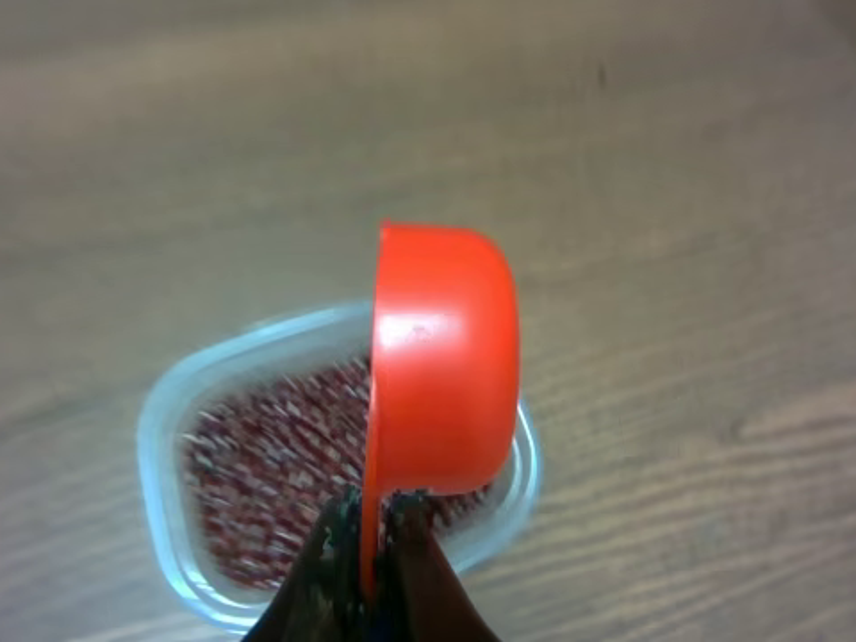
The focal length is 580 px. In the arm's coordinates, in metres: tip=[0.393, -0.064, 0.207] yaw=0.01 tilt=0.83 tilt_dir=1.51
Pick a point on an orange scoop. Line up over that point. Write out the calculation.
Orange scoop: pixel (443, 364)
Where the gripper would land: (353, 551)
Gap right in the image ≈ 0.008 m
Gap up in the image ≈ 0.025 m
Image right, in the arm's axes = (cos(yaw), sin(yaw)) = (cos(0.01), sin(0.01)) = (1.000, 0.010)
Image up, in the arm's axes = (-sin(yaw), cos(yaw)) = (-0.010, 1.000)
Move = gap right × image right + gap up × image up = 0.008 × (1.000, 0.010) + 0.025 × (-0.010, 1.000) = (0.008, 0.025) m
Goal = tip + move = (0.393, -0.064) + (0.008, 0.025) = (0.401, -0.039) m
Length of the move = √(0.008² + 0.025²) = 0.026 m
Lined up before moving (within 0.02 m)? 0.026 ≥ 0.02, so no
